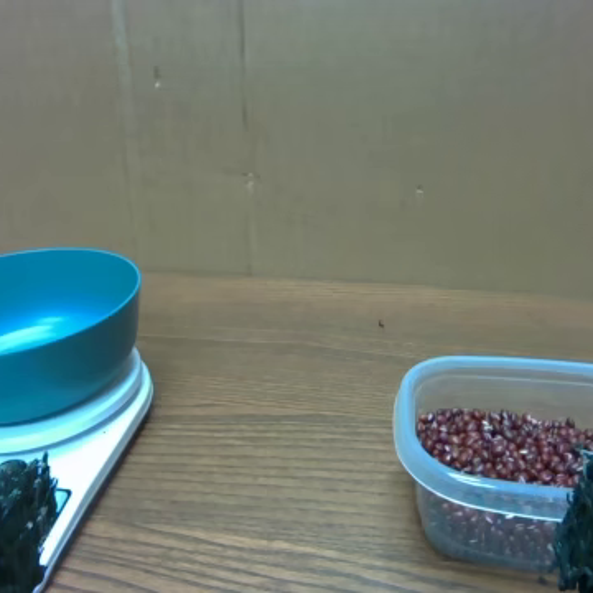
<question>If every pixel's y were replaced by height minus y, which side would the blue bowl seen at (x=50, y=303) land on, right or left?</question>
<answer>Left.</answer>
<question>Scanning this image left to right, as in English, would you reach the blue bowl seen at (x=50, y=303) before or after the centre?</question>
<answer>Before.</answer>
